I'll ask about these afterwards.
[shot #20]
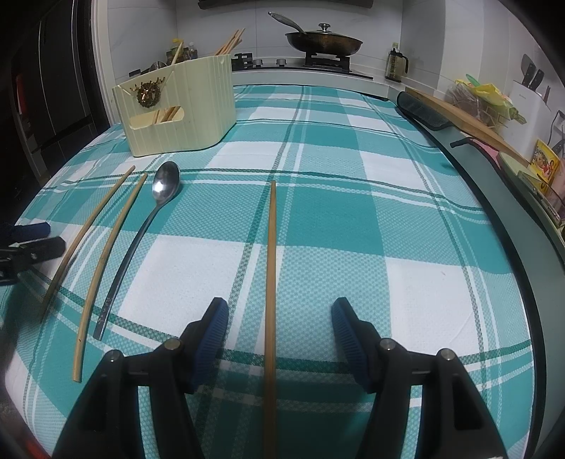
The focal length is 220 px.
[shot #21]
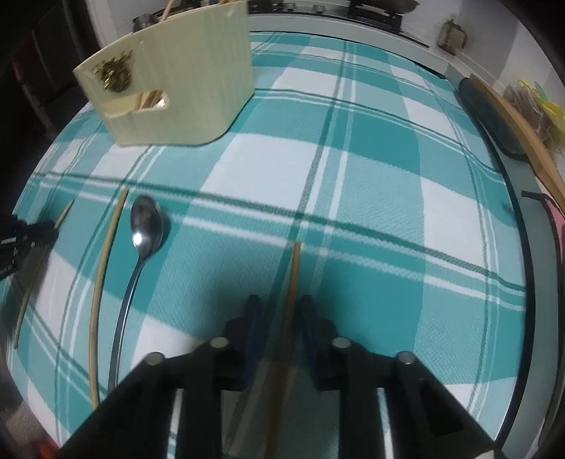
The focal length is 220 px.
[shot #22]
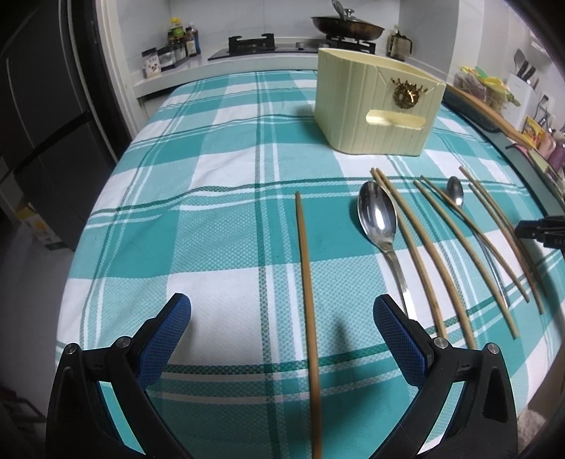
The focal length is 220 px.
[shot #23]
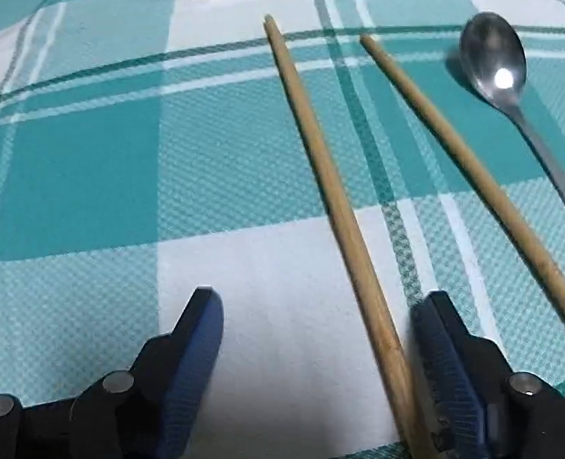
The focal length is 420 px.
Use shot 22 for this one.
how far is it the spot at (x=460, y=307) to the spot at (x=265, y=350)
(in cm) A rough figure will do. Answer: Approximately 17 centimetres.
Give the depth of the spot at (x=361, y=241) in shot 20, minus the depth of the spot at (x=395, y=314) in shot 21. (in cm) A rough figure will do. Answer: 3 centimetres.
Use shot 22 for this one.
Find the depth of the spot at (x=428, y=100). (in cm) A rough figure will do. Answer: Approximately 19 centimetres.
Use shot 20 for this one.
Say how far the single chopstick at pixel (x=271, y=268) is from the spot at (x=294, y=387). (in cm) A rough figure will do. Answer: Approximately 7 centimetres.
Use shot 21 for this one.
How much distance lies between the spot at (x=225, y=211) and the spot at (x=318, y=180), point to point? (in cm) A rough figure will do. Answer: Approximately 7 centimetres.
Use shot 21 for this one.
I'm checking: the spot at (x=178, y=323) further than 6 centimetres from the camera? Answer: Yes.
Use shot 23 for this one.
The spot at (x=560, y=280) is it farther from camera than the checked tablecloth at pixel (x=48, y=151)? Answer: No.
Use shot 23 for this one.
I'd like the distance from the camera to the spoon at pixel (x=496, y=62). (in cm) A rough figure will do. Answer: Approximately 15 centimetres.
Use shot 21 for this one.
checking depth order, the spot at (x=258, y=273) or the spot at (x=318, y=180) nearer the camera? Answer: The spot at (x=258, y=273).
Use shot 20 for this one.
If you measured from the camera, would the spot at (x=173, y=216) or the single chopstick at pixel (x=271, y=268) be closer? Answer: The single chopstick at pixel (x=271, y=268).
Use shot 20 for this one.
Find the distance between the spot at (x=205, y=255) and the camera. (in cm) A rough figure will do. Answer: Approximately 15 centimetres.
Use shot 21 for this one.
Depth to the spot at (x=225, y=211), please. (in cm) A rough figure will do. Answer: Approximately 15 centimetres.
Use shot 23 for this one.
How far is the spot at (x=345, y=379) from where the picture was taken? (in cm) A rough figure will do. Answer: Approximately 11 centimetres.
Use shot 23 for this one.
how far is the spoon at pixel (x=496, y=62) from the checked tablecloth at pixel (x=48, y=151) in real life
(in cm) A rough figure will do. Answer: Approximately 19 centimetres.
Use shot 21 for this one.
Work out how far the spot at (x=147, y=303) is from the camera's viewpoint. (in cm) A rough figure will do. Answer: Approximately 12 centimetres.
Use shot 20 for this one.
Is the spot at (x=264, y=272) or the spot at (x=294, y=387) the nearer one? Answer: The spot at (x=294, y=387).
